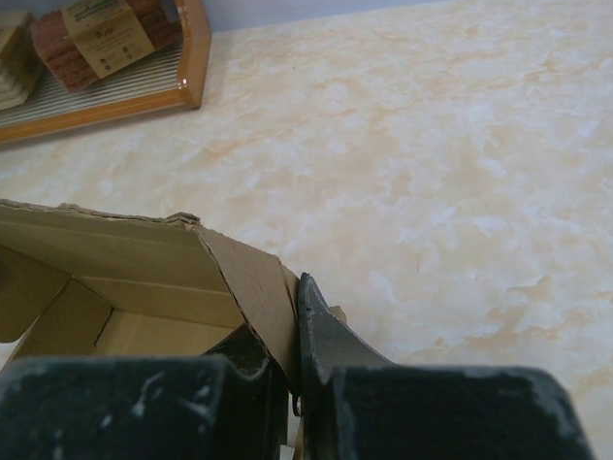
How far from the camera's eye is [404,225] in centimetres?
28.1

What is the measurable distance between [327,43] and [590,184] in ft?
1.059

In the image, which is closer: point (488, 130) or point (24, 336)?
point (24, 336)

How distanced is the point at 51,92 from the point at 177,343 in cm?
42.1

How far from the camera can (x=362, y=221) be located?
0.953ft

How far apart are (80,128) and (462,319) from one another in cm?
45.5

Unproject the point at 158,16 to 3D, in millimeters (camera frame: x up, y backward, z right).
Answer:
(254, -450, -176)

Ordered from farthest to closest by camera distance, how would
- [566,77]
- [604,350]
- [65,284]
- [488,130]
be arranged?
[566,77] > [488,130] > [65,284] > [604,350]

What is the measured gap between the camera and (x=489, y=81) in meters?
0.362

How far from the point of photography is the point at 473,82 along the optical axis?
36.5 cm

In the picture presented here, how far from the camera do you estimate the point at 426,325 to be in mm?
234

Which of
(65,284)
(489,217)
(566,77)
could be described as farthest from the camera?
(566,77)

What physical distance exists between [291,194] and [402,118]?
0.129m

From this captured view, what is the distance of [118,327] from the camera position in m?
0.266

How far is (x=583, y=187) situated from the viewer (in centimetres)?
27.2

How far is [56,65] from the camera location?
0.429 meters

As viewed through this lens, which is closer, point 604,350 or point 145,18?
point 604,350

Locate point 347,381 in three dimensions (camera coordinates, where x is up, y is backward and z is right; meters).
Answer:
(-0.013, -0.033, 0.004)

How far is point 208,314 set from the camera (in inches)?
9.37

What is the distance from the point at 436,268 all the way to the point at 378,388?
0.783 feet

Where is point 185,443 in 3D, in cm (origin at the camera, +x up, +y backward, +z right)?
(-1.7, -2.9, -0.9)

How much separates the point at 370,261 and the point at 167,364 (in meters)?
0.242
